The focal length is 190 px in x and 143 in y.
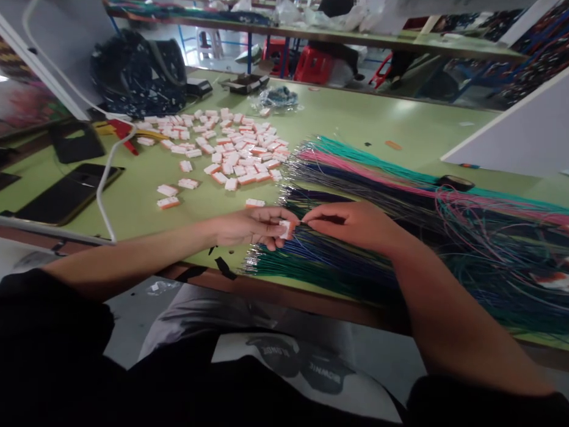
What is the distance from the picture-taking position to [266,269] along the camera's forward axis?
27.4cm

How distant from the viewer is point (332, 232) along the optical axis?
22.7cm

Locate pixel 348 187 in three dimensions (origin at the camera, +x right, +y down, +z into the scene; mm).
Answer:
(122, -66, 394)

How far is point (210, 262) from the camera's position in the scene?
26.6 centimetres

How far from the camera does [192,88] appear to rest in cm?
52.4

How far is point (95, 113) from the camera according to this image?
0.42m

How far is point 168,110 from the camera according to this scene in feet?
1.51

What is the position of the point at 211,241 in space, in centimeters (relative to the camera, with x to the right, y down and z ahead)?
(-9.7, 5.0, 24.6)

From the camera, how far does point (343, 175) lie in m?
0.41

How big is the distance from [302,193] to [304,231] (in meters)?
0.10

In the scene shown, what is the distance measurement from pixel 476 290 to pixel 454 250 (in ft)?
0.23

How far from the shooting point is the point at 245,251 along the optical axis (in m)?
0.28

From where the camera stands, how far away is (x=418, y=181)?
0.45 m

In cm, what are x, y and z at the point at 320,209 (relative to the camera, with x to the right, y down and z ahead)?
(4.1, -0.7, 23.8)
